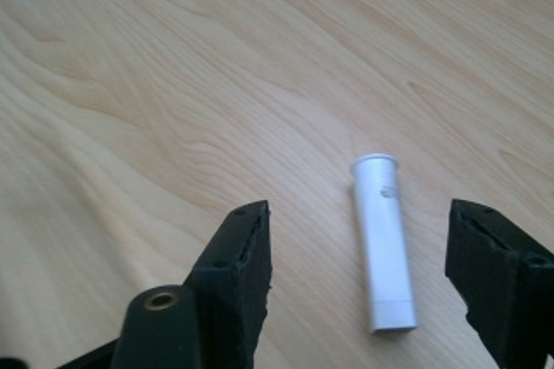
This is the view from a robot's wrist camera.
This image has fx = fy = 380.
Would you say the white stick-shaped eraser at pixel (375,168) is wider than 4 centimetres? Reply YES or NO.
NO
How far into the scene is the white stick-shaped eraser at pixel (375,168), counting from the camera? Measure in centimeters. Roughly is fine.
20 centimetres
Quick question, how long is the white stick-shaped eraser at pixel (375,168)? Measure in centimeters. Roughly is fine.
9 centimetres
